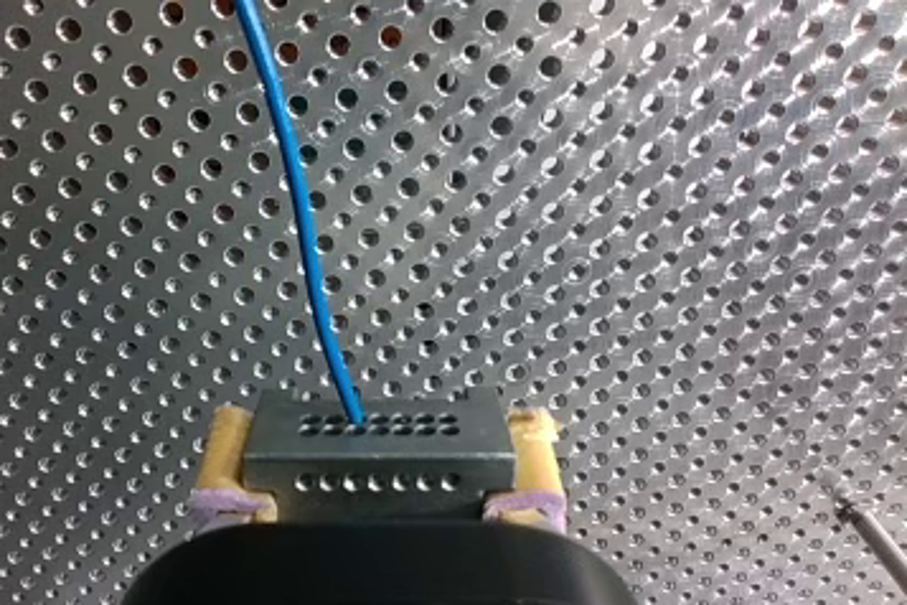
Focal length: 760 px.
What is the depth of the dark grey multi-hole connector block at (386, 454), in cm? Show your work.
Physical span ≈ 4.0 cm
Endpoints: (244, 457), (514, 453)
Span in the image = √((514 - 244)² + (457 - 453)²) = 270 px
Depth = focal length × physical span / span in the image = 760 × 4.0 / 270 = 11.3 cm
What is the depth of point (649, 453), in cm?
39.4
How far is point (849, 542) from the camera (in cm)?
42.9
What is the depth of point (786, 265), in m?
0.345
